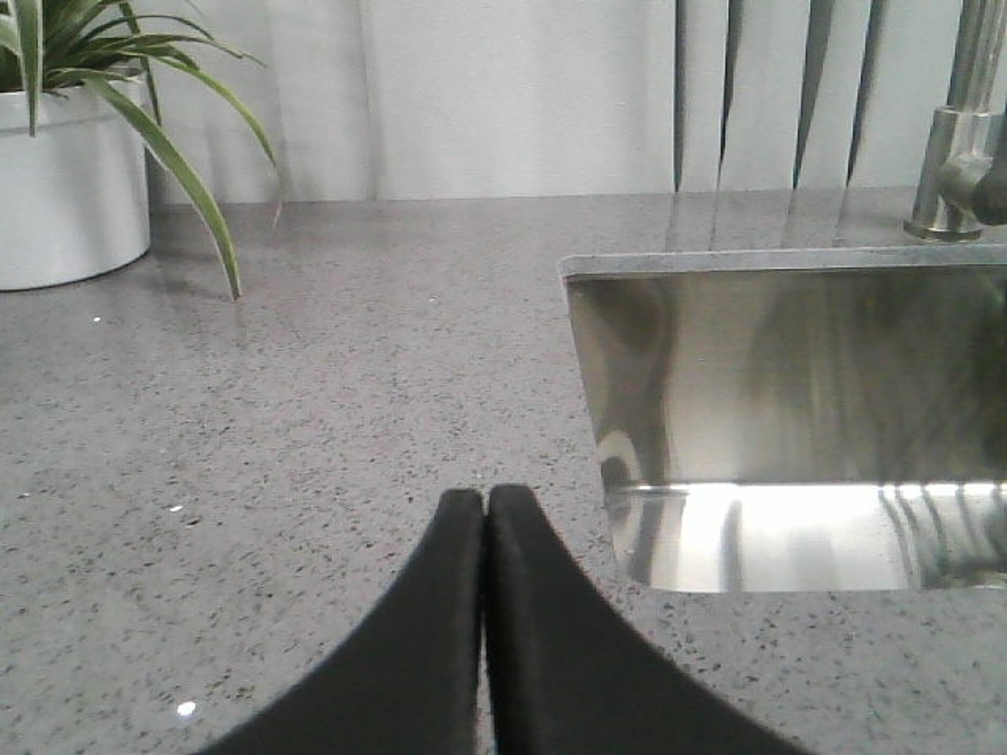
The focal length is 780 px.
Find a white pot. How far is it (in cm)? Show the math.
Position in the image: (74, 220)
Opposite edges: (74, 88), (74, 279)
Size in pixels = 279 - 88 = 191 px
True size ≈ 12.8 cm
Distance = focal length * true size / size in pixels = 780 * 12.8 / 191 = 52.3 cm
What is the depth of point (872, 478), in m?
0.629
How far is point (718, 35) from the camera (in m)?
0.668
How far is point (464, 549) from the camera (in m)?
0.095
